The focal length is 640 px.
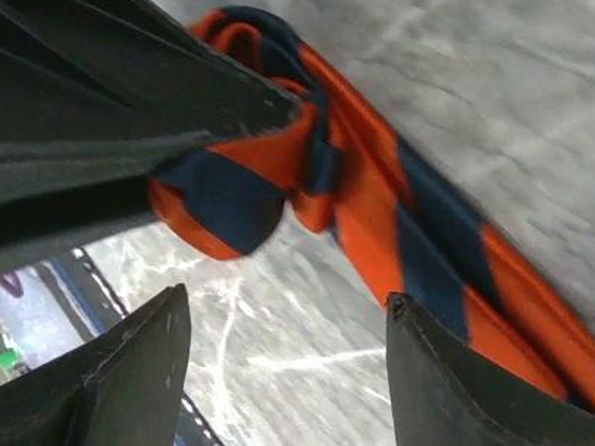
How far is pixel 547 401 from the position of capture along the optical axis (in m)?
0.082

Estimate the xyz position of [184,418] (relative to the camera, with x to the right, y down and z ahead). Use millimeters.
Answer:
(-68, 119, 387)

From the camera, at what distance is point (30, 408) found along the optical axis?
0.079 m

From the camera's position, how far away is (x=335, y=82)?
15.2 centimetres

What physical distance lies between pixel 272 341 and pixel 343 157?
11.3 centimetres

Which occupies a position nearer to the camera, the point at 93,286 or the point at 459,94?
the point at 459,94

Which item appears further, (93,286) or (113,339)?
(93,286)

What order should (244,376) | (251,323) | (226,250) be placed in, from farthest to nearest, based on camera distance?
1. (244,376)
2. (251,323)
3. (226,250)

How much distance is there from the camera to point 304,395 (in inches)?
9.78

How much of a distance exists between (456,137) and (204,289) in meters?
0.166

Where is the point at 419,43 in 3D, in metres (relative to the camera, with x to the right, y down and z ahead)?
(0.025, -0.037, 0.132)

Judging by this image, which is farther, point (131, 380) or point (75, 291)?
point (75, 291)

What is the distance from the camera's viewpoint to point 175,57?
144mm

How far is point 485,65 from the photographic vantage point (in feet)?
0.401

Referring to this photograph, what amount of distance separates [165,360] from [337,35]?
0.083 m

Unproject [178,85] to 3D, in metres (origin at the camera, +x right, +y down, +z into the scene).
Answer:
(-0.026, -0.030, 0.141)

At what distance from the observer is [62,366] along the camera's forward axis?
9.8 centimetres

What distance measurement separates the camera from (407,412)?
0.109 m

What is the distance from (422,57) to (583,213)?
45 mm

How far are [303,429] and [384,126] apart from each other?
0.159 metres

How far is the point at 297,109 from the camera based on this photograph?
14.8cm

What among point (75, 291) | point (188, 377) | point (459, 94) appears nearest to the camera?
point (459, 94)

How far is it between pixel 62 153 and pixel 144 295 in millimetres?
232
